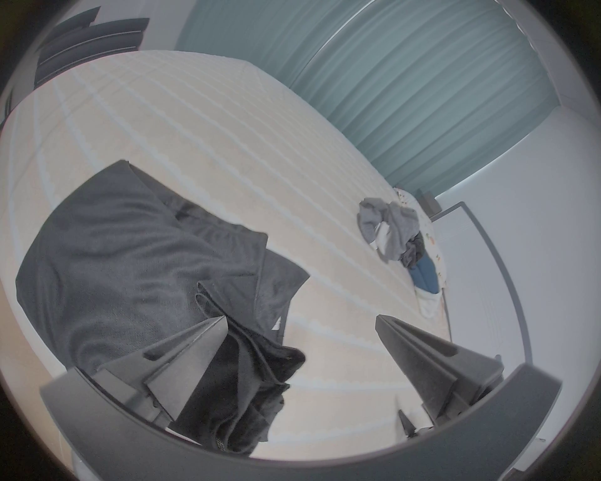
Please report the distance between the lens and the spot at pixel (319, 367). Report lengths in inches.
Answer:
7.4
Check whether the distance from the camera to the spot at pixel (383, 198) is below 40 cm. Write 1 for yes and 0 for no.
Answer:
0
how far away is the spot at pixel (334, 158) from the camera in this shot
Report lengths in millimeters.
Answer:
582
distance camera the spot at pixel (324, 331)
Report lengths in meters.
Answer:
0.221
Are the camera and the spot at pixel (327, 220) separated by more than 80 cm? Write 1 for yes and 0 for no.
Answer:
0
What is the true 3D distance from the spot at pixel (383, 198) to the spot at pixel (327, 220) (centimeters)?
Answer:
61.7
